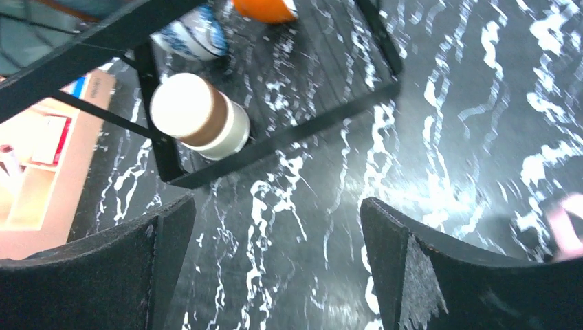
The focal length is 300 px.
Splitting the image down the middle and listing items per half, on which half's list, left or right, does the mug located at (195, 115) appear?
Left.
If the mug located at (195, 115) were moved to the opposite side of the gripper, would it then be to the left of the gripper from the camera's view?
No.
